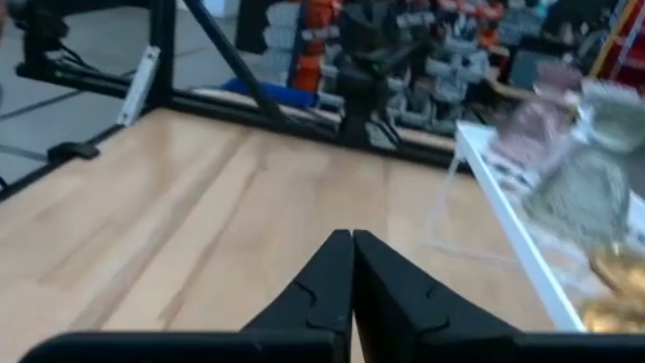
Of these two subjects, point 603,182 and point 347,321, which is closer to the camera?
point 347,321

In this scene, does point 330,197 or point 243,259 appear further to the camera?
point 330,197

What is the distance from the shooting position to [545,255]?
0.274 m

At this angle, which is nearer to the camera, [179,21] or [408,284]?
[408,284]

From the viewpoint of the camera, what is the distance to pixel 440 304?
0.219ft

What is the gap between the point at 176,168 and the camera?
1.873ft

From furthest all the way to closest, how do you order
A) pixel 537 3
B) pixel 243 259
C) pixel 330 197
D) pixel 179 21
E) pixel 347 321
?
pixel 537 3 → pixel 179 21 → pixel 330 197 → pixel 243 259 → pixel 347 321

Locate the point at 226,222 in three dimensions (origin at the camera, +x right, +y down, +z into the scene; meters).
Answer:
(-0.112, 0.048, 0.482)

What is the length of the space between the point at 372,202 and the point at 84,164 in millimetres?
391

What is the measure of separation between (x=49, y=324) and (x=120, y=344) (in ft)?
1.162

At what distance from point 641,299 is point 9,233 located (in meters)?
0.502

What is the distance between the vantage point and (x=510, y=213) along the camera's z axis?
294mm

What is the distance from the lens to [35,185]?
18.50 inches

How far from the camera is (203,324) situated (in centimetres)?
34.6

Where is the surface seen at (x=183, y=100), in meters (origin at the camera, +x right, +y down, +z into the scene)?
(-0.260, -0.152, 0.767)

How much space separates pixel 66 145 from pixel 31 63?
0.331 meters

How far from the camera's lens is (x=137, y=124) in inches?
26.72

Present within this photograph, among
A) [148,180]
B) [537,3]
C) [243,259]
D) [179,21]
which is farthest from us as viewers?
[537,3]

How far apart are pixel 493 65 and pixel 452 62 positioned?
224 millimetres

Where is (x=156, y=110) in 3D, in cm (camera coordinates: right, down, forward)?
(-30.4, -13.0, 74.9)

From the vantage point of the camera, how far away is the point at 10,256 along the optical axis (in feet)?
1.204

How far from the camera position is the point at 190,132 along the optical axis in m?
0.689
